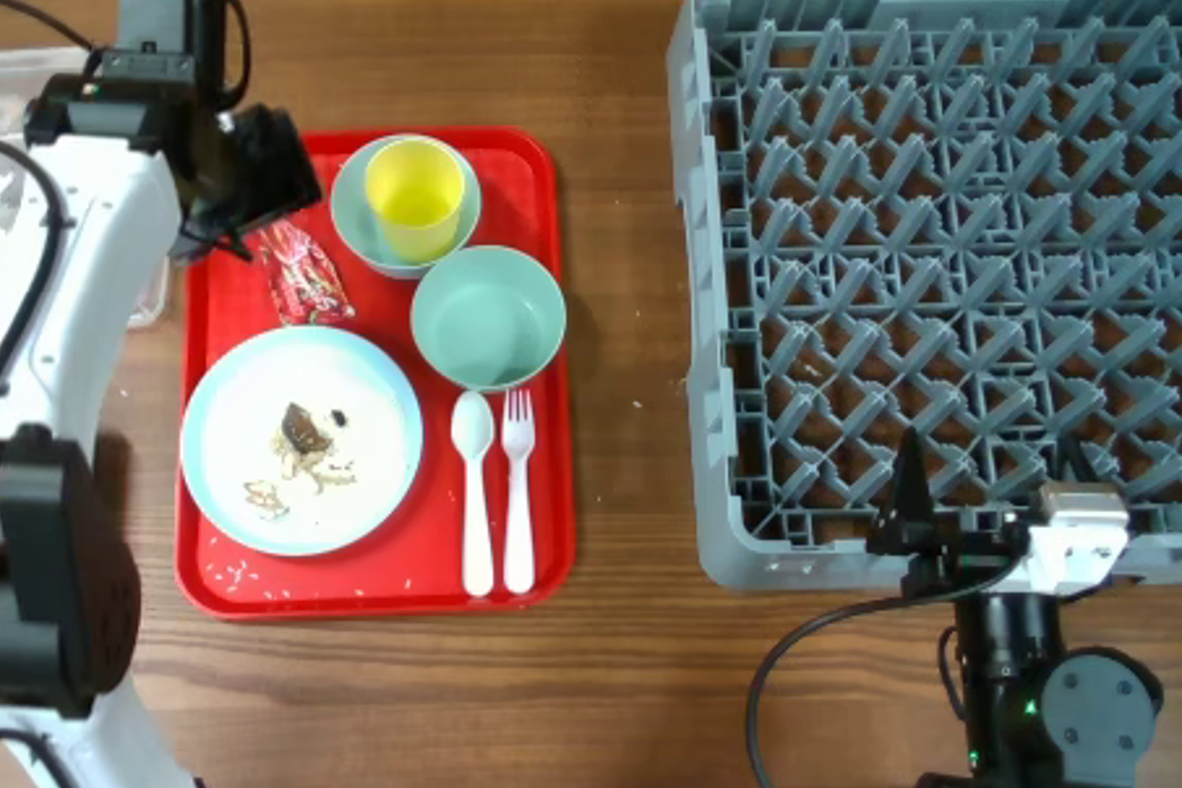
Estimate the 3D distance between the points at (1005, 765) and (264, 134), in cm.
57.7
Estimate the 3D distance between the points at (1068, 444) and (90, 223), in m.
0.577
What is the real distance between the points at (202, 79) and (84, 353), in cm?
22.6
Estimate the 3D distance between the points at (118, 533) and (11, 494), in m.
0.062
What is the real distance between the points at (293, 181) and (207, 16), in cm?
12.5
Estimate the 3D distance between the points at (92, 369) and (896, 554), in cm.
47.3
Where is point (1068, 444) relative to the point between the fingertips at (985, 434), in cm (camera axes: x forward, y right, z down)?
-1.2, 4.7, 0.6
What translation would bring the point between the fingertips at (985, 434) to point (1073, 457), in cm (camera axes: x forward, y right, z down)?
-1.9, 4.7, 1.4
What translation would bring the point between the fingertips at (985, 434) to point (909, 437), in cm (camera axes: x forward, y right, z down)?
-1.1, -5.1, 0.2
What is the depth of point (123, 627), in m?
0.510
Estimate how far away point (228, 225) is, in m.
0.763
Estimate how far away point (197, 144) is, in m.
0.596
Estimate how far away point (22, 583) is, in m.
0.460
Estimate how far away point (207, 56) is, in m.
0.661
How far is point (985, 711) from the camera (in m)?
0.670
